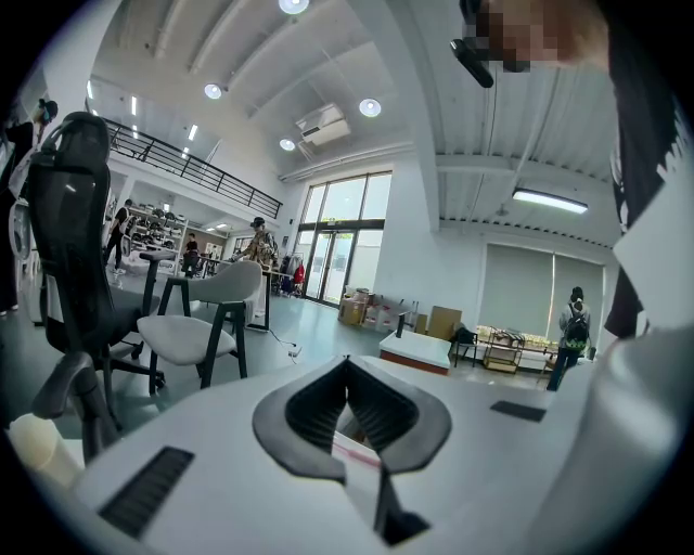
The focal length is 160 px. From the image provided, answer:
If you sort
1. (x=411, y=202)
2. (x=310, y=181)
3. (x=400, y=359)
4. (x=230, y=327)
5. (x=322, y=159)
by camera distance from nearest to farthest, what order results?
(x=400, y=359) → (x=230, y=327) → (x=411, y=202) → (x=322, y=159) → (x=310, y=181)

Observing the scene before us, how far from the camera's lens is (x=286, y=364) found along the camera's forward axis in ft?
4.213

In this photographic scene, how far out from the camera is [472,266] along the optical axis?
294.7cm

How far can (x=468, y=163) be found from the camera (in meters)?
1.444

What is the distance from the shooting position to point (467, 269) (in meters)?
2.981

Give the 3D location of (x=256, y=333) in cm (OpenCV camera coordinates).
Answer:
(-106.2, 69.3, 175.6)

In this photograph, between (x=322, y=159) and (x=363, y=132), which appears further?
(x=322, y=159)

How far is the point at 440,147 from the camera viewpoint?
1522 mm

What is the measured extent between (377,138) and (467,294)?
4.862 metres

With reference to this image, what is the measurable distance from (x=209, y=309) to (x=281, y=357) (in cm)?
151.2

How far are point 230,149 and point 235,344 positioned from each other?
21.202 ft

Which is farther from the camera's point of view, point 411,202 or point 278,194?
point 278,194

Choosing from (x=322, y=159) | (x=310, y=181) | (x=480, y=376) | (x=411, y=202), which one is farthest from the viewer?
(x=310, y=181)

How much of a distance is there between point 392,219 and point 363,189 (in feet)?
5.549

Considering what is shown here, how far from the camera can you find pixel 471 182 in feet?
6.231

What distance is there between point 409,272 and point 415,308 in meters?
0.842

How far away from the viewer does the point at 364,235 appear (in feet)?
15.171

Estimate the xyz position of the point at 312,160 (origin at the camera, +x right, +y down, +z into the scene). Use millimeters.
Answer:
(-1172, -4158, 5149)

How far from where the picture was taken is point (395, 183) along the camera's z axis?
397.2 cm

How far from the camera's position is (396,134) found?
3.673m

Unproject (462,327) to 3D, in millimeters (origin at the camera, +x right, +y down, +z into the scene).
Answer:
(2306, 1033, 2735)

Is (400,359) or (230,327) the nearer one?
(400,359)

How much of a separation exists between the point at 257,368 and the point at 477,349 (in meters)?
3.744
